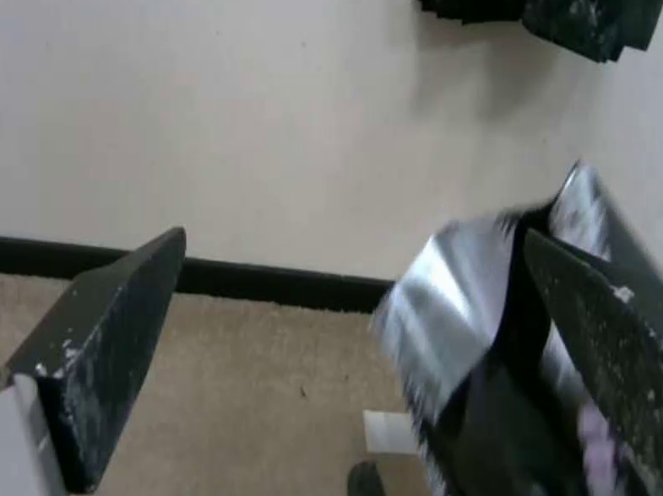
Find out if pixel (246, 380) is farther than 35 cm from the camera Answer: Yep
